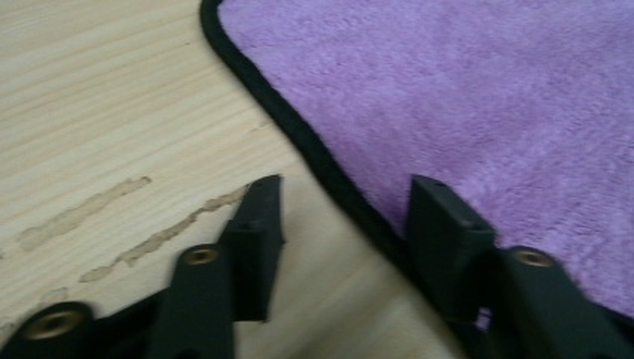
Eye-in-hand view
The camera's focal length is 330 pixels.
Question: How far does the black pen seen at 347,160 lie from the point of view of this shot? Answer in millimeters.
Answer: No black pen visible

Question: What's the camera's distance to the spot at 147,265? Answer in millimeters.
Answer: 108 mm

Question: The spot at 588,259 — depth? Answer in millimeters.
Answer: 110 mm

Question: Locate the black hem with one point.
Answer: 329,168

